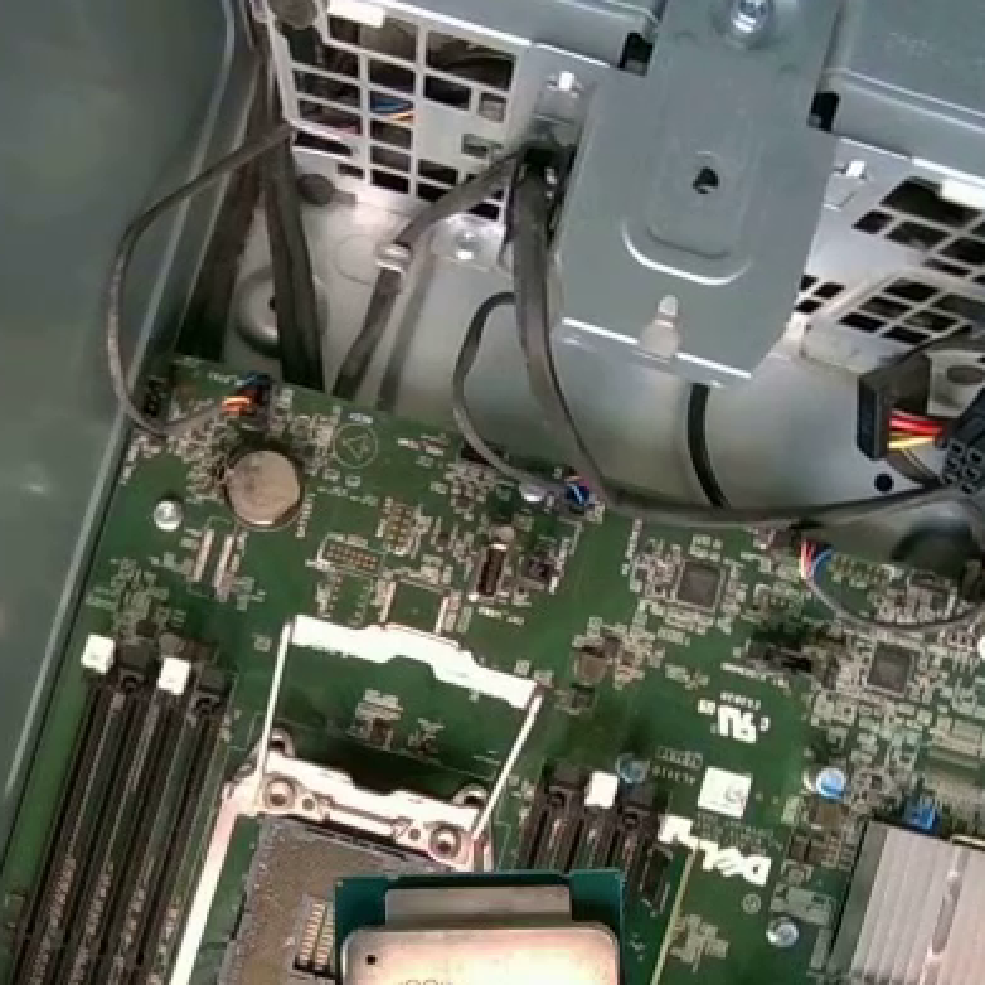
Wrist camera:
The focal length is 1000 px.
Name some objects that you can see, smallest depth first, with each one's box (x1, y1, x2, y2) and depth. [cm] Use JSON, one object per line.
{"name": "black cable", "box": [511, 166, 960, 529], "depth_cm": 20.8}
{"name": "black cable", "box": [106, 123, 295, 438], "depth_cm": 24.0}
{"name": "black RAM slot", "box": [516, 766, 584, 869], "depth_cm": 26.8}
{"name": "black RAM slot", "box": [569, 809, 617, 869], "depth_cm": 26.8}
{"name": "black cable", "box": [685, 383, 728, 509], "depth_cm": 28.2}
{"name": "black cable", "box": [262, 96, 325, 390], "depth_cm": 28.5}
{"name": "black cable", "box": [333, 156, 516, 401], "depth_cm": 29.1}

